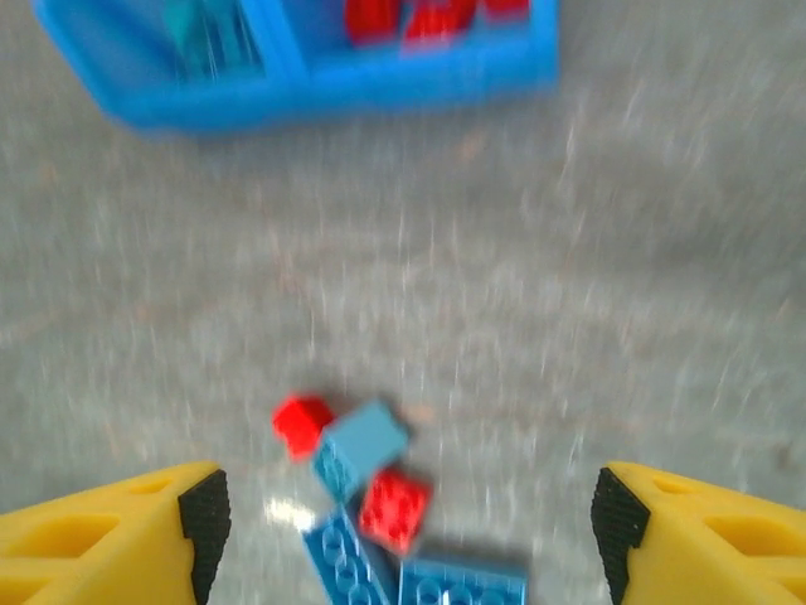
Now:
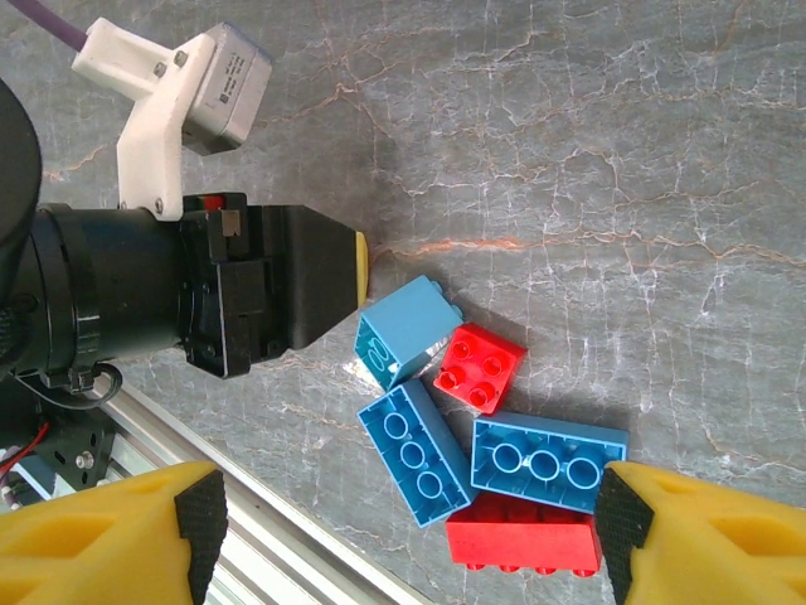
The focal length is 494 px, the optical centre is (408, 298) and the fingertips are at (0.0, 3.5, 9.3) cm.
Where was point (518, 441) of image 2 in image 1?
[438, 578]
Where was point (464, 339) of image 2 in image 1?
[383, 481]
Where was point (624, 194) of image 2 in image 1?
[506, 376]
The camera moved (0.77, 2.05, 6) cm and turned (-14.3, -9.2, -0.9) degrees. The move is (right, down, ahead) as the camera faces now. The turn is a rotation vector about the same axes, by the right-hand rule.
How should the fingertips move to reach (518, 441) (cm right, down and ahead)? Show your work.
Match in image 1: (438, 578)
Lens distortion: small
Without the rotation = (438, 578) rotated by (14.3, 9.2, 0.9) degrees = (509, 437)
Shift in x = 509 - 518 = -9 px, too small to triangulate
Depth by eye: about 21.8 cm
Right of the camera = (x - centre x) * depth / focal length = (518 - 408) * 21.8 / 494 = 4.9 cm
Down from the camera = (y - centre y) * depth / focal length = (441 - 298) * 21.8 / 494 = 6.3 cm
Offset = (right, down, depth) - fingertips = (4.9, 6.3, 21.8) - (0.0, 3.5, 9.3) = (4.9, 2.8, 12.5) cm
Is that point where the fingertips would close? no
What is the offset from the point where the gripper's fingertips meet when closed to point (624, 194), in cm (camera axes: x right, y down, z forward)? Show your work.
Match in image 1: (506, 376)
Lens distortion: small
Without the rotation = (506, 376) rotated by (14.3, 9.2, 0.9) degrees = (591, 255)
Shift in y = 255 - 194 = 61 px
Pixels from centre = 255 - 298 = -43 px
Depth = (focal length * move down - pixels from centre * move ahead) / shift = (494 * 2.05 - (-43) * 6) / 61 = (1012.7 - (-258)) / 61 = 1270.7 / 61 = 20.8 cm
Right of the camera = (x - centre x) * depth / focal length = (624 - 408) * 20.8 / 494 = 9.1 cm
Down from the camera = (y - centre y) * depth / focal length = (194 - 298) * 20.8 / 494 = -4.4 cm
Offset = (right, down, depth) - fingertips = (9.1, -4.4, 20.8) - (0.0, 3.5, 9.3) = (9.1, -7.9, 11.5) cm
Is that point where the fingertips would close? no
